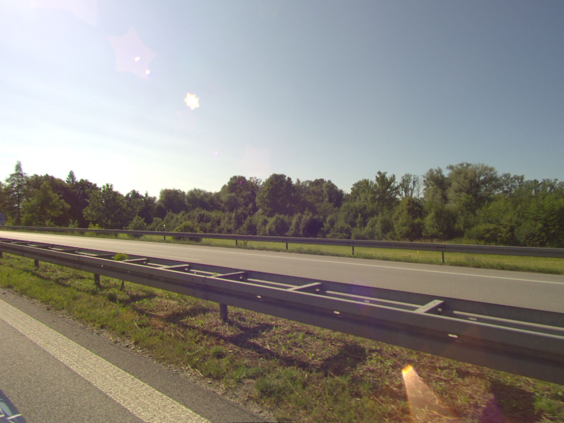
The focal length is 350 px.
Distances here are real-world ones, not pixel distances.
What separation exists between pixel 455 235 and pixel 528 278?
3450cm

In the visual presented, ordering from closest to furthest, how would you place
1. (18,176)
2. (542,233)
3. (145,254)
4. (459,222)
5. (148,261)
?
(148,261)
(145,254)
(542,233)
(459,222)
(18,176)

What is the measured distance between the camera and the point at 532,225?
35.7m

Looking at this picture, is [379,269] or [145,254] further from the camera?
[145,254]

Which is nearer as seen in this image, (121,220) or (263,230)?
(121,220)

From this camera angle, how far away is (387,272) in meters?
10.8

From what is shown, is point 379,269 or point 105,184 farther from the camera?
point 105,184

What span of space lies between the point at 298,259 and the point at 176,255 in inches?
213

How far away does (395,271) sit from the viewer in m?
11.2

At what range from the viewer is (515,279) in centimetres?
979

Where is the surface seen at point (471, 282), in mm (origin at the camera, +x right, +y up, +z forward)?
(4823, -1759, 9236)

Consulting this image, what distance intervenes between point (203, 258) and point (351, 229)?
4053 centimetres

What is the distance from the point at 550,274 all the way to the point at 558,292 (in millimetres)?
3937

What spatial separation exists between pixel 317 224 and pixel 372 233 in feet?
34.5

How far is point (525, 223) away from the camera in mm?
35279

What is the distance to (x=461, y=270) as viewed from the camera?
39.3 feet

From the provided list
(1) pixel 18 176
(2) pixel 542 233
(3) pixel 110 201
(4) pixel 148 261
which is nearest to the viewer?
(4) pixel 148 261

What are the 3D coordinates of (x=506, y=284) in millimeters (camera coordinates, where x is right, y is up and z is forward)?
(5497, -1746, 8926)

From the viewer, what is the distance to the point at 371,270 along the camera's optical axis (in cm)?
1117

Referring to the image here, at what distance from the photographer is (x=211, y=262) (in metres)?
13.0

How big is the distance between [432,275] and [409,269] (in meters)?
1.60

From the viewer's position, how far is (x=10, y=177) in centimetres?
6167

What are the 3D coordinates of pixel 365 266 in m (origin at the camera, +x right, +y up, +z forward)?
(2.93, -1.88, 12.61)
